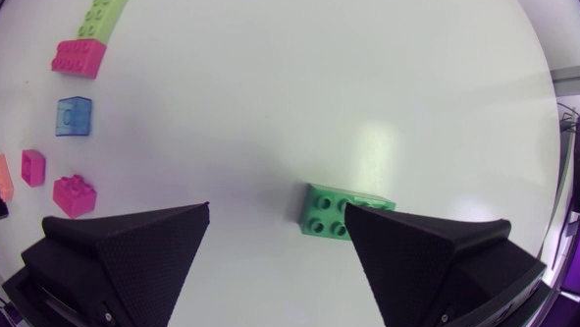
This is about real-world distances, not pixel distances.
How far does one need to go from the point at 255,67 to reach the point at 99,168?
0.501ft

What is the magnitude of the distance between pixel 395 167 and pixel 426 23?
0.147 metres

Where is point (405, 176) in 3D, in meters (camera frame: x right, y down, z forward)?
(0.094, 0.011, 0.164)

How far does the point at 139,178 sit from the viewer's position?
141mm

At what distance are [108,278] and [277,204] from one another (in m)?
0.124

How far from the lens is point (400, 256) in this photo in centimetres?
6.6

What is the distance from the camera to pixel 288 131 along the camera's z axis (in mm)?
150

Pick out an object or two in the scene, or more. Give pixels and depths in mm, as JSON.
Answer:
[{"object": "bricks", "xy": [329, 212], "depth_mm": 139}, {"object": "white table", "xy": [377, 142], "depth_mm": 158}]

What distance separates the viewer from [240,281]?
15.7cm

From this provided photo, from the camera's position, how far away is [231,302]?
158 millimetres

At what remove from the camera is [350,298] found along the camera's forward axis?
0.170 meters

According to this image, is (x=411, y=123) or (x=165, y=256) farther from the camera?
(x=411, y=123)

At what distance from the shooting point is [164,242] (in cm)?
6.7

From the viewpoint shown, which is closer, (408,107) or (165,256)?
(165,256)

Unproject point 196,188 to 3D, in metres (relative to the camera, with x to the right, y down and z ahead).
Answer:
(-0.065, 0.018, 0.147)

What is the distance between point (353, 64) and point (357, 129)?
0.049 meters

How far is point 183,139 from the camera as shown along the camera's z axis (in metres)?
0.143
